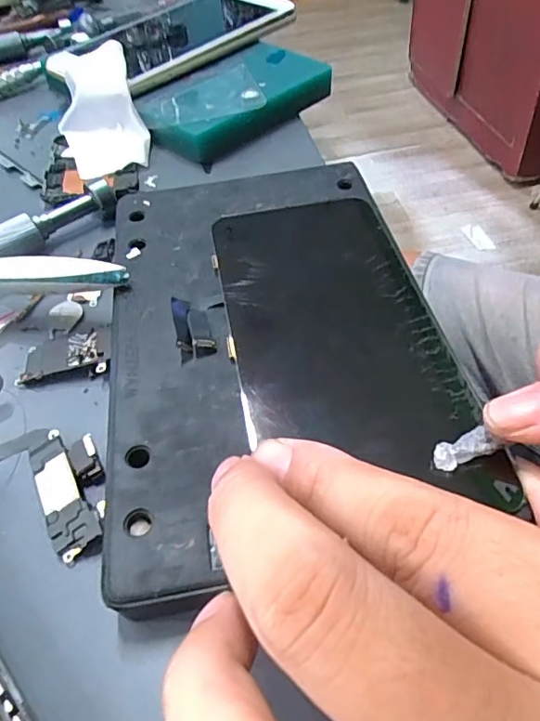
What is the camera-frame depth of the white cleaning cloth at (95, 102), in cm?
30.7
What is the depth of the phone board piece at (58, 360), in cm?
19.4
